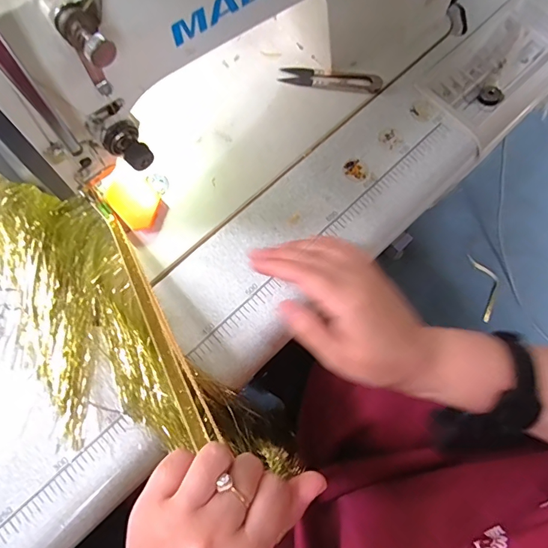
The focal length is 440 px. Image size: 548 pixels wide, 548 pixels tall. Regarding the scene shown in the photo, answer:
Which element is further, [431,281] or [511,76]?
[431,281]

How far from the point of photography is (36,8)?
204 millimetres

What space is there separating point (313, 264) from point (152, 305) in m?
0.128

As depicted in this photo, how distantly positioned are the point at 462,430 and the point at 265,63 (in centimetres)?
40.7

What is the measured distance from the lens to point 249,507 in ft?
0.773

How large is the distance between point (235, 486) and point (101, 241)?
249 millimetres

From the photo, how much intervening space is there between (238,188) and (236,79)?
0.120 metres

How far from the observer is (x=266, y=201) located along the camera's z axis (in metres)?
0.410

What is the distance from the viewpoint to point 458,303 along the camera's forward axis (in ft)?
3.500

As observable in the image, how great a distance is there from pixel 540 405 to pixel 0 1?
0.408 m

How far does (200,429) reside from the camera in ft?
0.941

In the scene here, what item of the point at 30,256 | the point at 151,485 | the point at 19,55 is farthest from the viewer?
the point at 30,256

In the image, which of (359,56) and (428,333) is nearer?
(428,333)

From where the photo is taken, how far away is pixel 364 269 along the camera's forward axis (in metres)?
0.331

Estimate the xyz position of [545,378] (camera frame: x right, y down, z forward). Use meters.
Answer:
(0.202, 0.078, 0.329)

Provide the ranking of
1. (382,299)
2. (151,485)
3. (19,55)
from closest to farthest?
1. (19,55)
2. (151,485)
3. (382,299)

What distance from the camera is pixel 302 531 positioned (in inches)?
16.89

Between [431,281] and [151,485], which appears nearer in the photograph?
[151,485]

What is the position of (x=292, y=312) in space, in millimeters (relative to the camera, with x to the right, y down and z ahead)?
(13, 28, 317)

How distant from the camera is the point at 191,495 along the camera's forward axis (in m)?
0.228

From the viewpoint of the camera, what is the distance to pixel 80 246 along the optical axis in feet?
1.271

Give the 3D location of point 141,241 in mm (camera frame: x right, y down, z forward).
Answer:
(-118, -29, 395)

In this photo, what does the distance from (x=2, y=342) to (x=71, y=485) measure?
5.07 inches
